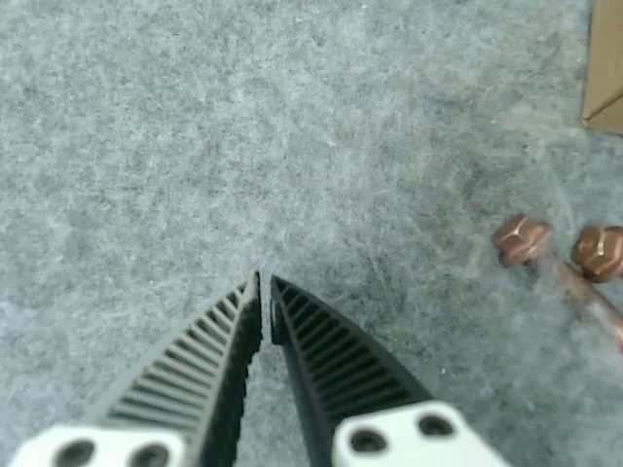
Camera-to-spot at (42,254) range?
Roughly 0.162 m from the viewpoint.
Tell me the distance from the viewpoint to the spot at (428,61).
The depth is 0.169 m.
camera to the spot at (600,408) distance pls
The depth is 0.146 m.
What depth does the camera see the spot at (363,352) at?
Depth: 0.098 m.
Find the depth of the spot at (423,399).
About 0.084 m.
